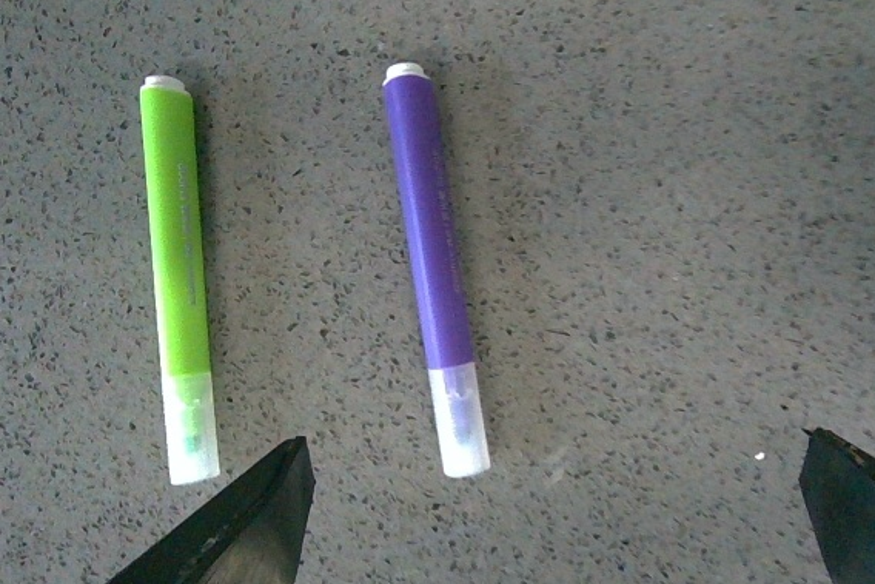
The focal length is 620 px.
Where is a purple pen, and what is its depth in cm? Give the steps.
Pixel: (409, 91)
Edge pixels: (404, 63), (470, 475)
Apparent size = sqrt((470 - 404)^2 + (475 - 63)^2) = 417 px
Real size: about 13.4 cm
Depth = focal length * real size / apparent size = 620 * 13.4 / 417 = 19.9 cm
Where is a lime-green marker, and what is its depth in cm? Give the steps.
Pixel: (165, 102)
Edge pixels: (164, 76), (195, 480)
Apparent size = sqrt((195 - 164)^2 + (480 - 76)^2) = 405 px
Real size: about 13.2 cm
Depth = focal length * real size / apparent size = 620 * 13.2 / 405 = 20.2 cm
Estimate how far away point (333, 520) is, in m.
0.205
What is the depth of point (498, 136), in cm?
20.6
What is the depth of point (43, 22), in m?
0.216
